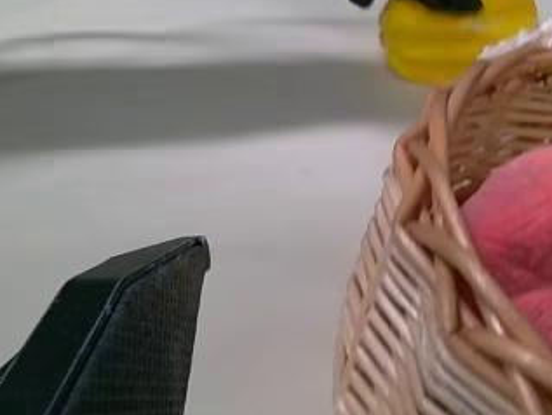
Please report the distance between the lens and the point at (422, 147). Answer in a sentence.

The z-distance from the camera to the point at (422, 147) is 7.3 inches.

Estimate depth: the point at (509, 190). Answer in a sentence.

The camera is separated from the point at (509, 190) by 6.7 inches.

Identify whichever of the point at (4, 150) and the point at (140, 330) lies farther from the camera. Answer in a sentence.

Of the two, the point at (4, 150) and the point at (140, 330), the farther is the point at (4, 150).

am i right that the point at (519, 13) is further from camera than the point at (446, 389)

Yes

